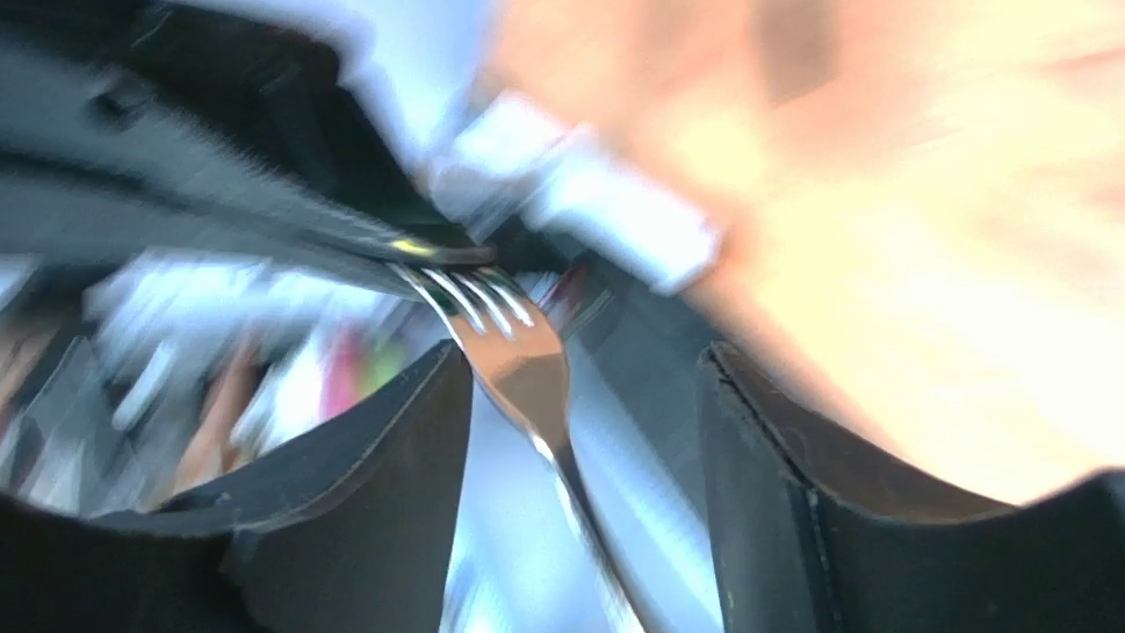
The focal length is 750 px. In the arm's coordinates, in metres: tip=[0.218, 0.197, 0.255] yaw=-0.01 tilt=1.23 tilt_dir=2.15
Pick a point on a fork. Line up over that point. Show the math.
Fork: pixel (503, 332)
Spot straight below the gripper: (580, 350)
Error right in the picture ≈ -0.008 m
Error up in the picture ≈ 0.004 m
Picture right, in the arm's axes = (cos(yaw), sin(yaw)) = (cos(-0.01), sin(-0.01)) = (1.000, -0.010)
Picture up, in the arm's axes = (-sin(yaw), cos(yaw)) = (0.010, 1.000)
Move = error right × picture right + error up × picture up = -0.008 × (1.000, -0.010) + 0.004 × (0.010, 1.000) = (-0.008, 0.004) m
Goal = tip + move = (0.218, 0.197) + (-0.008, 0.004) = (0.210, 0.201) m
Length of the move = √((-0.008)² + 0.004²) = 0.009 m
Already lined up (within 0.02 m)? 0.009 < 0.02, so yes
